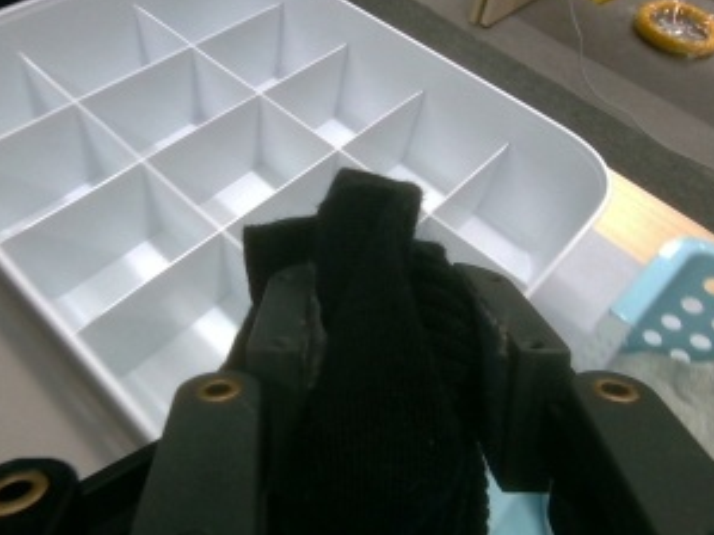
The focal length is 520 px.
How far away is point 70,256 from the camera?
25.7cm

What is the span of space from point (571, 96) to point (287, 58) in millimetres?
1345

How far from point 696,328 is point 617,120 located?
4.556 ft

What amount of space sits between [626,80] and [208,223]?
1.67 meters

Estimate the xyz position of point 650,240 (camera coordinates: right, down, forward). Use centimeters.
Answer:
(19.9, -1.9, 36.0)

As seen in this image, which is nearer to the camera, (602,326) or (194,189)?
(602,326)

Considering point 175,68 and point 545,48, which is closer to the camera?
point 175,68

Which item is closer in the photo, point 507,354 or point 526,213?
point 507,354

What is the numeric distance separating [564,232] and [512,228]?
40mm

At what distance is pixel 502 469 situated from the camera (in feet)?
0.25

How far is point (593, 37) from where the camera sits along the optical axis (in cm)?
167.7

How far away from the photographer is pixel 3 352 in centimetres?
24.9

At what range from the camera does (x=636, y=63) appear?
1.62 m

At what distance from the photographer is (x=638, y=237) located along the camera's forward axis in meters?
0.36

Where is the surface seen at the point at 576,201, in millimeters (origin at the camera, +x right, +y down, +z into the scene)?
(114, -34, 274)

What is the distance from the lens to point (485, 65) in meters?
1.53

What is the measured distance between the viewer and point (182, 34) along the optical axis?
1.164 ft

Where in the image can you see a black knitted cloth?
(373,330)
